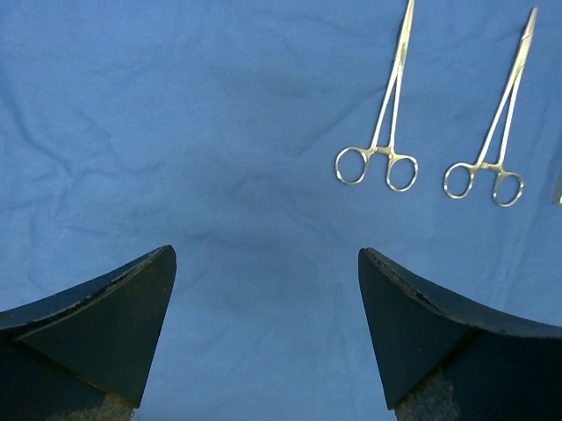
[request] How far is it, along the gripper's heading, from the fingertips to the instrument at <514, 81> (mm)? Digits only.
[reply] 188
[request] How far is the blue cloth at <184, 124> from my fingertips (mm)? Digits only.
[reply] 154
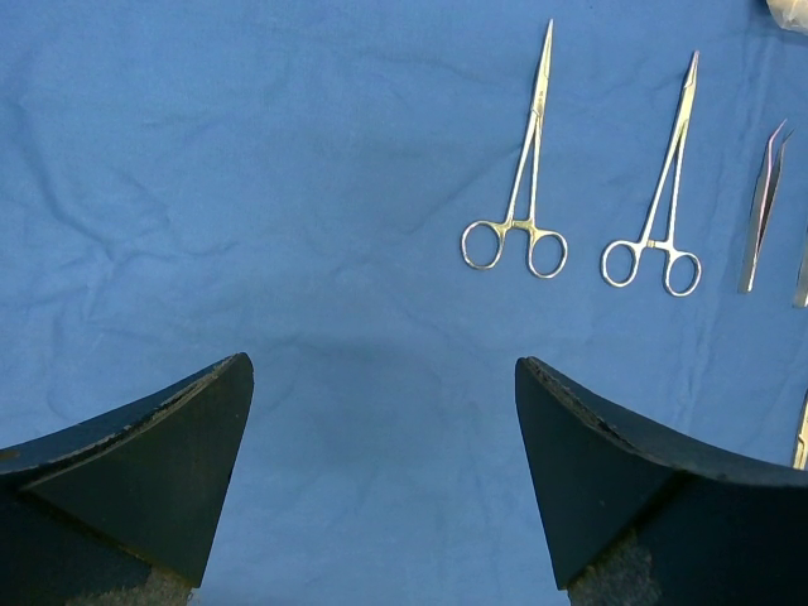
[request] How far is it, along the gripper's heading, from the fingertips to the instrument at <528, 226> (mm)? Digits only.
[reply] 161
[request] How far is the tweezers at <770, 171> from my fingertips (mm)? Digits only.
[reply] 346
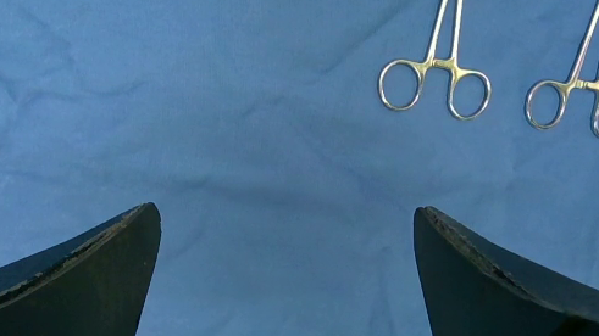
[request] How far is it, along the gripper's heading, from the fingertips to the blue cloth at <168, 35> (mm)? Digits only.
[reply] 137
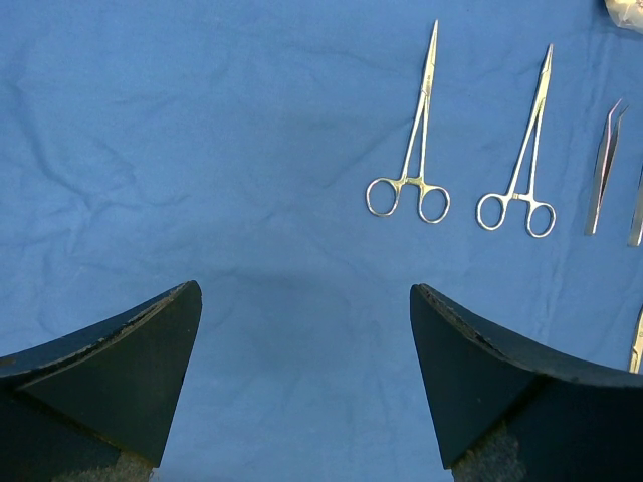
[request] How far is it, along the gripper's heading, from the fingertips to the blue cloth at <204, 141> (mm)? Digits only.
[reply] 158
